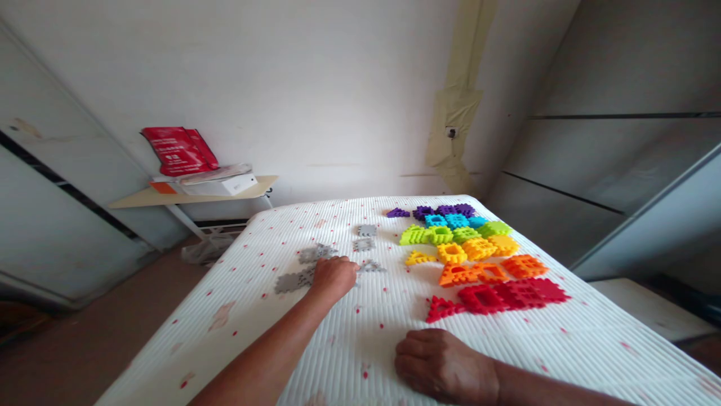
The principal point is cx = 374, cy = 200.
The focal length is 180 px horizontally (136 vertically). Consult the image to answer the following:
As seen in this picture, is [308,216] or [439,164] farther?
[439,164]

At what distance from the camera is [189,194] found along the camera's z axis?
3.448ft

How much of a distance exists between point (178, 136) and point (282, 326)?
1.433m

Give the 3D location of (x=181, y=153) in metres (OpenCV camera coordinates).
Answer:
(-1.121, -0.362, 1.031)

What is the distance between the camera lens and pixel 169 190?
1.058 meters

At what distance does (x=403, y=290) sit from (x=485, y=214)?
448mm

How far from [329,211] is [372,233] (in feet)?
0.730

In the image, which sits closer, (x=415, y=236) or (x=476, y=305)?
(x=476, y=305)

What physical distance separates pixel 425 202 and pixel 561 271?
0.413 m

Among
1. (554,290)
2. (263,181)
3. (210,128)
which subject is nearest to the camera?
(554,290)

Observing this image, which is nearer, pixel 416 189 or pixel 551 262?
pixel 551 262

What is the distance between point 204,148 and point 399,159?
1254mm

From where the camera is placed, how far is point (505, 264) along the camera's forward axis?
1.314 ft

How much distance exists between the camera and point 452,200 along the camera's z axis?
2.280 feet

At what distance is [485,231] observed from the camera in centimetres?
46.7

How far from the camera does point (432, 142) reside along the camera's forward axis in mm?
1189

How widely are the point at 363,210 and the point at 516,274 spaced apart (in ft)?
1.514

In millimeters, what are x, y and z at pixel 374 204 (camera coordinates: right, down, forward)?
(1, 18, 683)

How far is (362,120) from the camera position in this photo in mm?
1227

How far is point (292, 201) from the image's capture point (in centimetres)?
147.5

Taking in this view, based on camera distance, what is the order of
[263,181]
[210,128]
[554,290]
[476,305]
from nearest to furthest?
[476,305] < [554,290] < [263,181] < [210,128]

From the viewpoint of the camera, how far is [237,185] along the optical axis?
102.2 cm

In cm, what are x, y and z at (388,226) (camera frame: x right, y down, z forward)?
(4.6, 10.8, 56.0)
